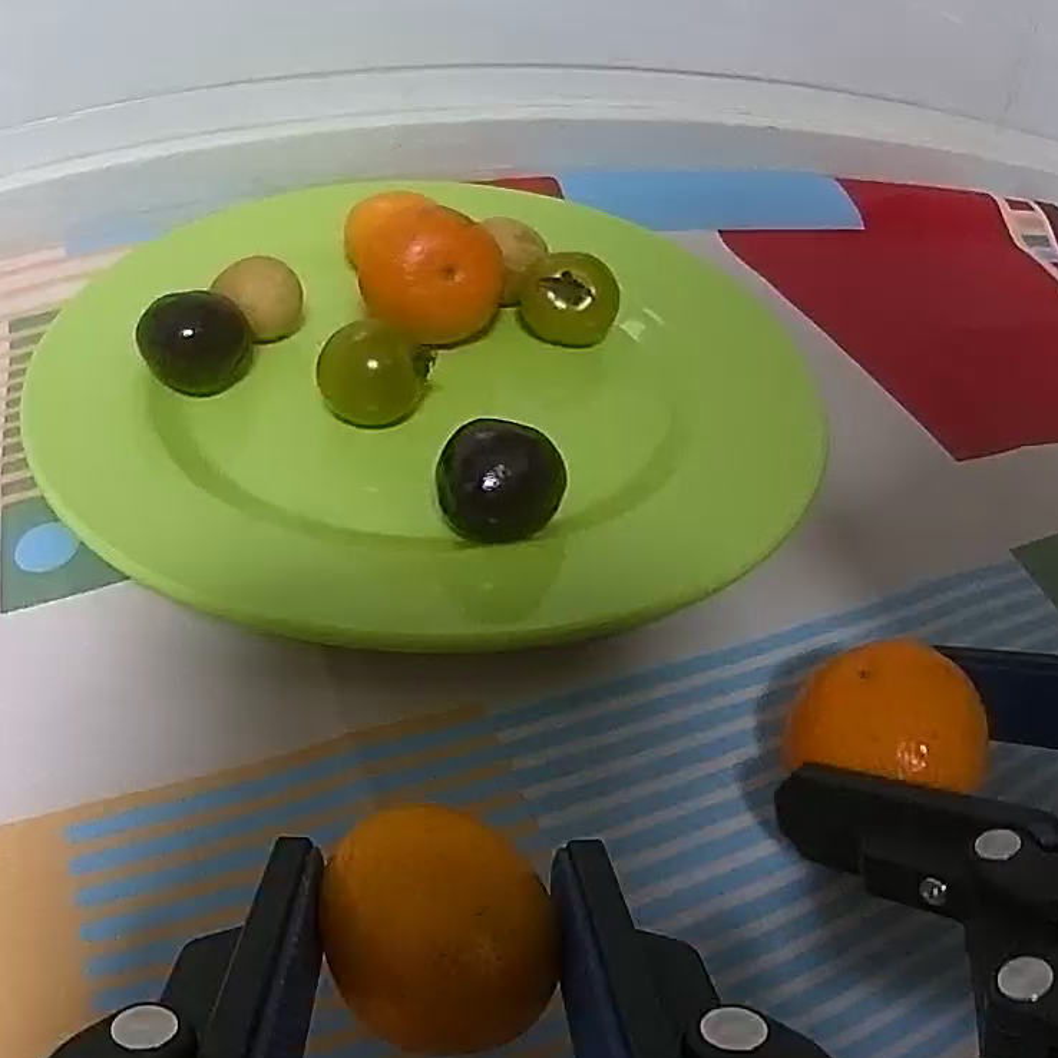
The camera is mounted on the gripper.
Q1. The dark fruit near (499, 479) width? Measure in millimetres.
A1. 27 millimetres

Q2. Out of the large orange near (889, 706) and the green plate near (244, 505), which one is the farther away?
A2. The green plate

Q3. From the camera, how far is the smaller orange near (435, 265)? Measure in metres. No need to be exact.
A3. 0.22 metres

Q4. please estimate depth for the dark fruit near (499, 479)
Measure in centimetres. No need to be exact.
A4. 18 centimetres

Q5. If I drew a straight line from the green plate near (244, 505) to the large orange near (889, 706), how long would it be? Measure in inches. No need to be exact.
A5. 6 inches

